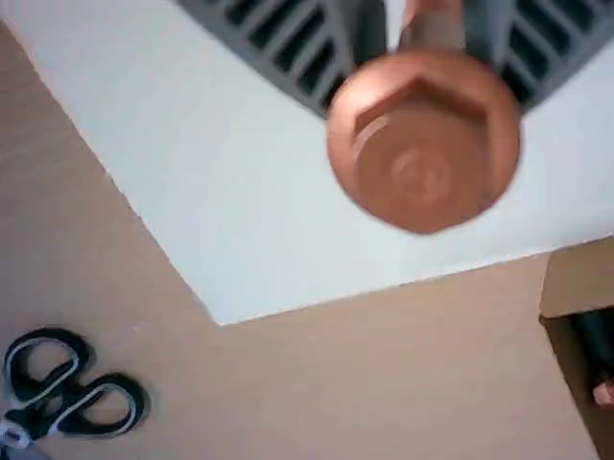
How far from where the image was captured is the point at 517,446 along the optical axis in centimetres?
26.7

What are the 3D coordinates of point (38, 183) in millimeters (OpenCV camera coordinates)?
(-147, -23, 251)

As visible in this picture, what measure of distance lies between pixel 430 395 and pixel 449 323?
0.05 m

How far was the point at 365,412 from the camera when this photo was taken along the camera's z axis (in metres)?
0.27

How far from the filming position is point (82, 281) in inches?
10.33

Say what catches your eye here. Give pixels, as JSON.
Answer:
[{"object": "scissors", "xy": [67, 388]}]

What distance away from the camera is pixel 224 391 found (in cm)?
26.9

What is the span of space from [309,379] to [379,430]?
5.4 centimetres

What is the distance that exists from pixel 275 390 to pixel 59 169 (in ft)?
0.59

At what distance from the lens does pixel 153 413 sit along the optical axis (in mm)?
272

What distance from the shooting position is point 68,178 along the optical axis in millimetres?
248

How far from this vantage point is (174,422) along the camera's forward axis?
27.3cm

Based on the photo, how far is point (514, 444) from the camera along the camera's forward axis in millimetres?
267

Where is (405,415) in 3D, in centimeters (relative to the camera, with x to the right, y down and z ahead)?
(6.6, 11.7, 26.7)

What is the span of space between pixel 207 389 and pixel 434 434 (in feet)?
0.46
